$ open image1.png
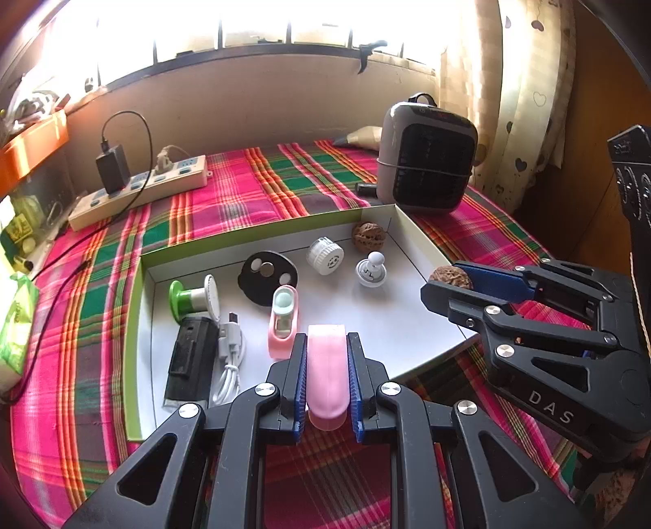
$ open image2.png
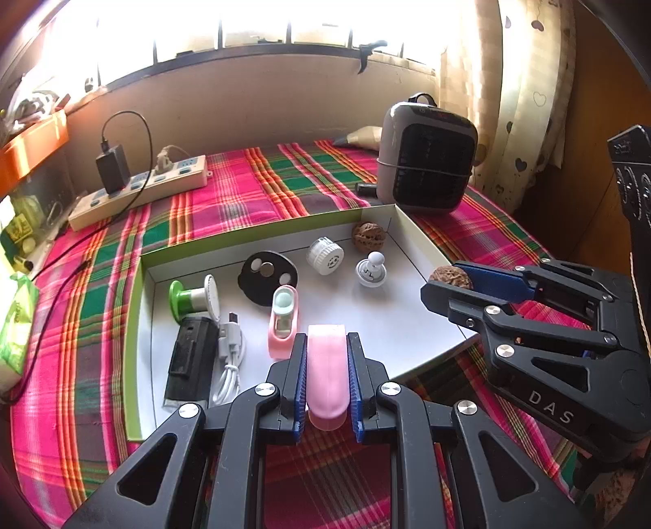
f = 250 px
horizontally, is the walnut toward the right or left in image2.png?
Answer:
right
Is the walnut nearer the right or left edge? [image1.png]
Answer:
right
